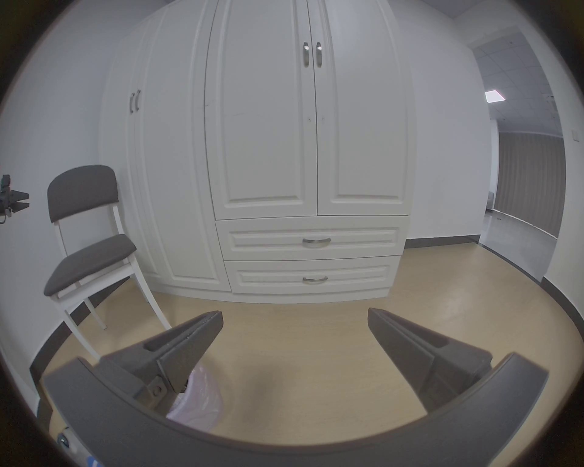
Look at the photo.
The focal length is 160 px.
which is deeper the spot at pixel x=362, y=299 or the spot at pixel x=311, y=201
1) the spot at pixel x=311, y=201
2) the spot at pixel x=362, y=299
2
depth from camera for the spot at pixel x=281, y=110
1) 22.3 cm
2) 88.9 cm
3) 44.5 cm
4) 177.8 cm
3
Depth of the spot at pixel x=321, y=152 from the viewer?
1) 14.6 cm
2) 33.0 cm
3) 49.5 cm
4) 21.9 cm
3
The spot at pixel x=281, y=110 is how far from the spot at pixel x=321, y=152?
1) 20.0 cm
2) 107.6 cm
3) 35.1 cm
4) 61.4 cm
1
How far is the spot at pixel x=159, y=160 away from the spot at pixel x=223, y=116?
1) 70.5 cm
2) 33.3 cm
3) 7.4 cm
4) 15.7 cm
2
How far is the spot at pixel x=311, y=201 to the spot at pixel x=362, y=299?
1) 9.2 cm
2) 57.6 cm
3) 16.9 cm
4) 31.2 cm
2
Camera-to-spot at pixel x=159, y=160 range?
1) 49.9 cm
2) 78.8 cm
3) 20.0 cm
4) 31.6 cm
1
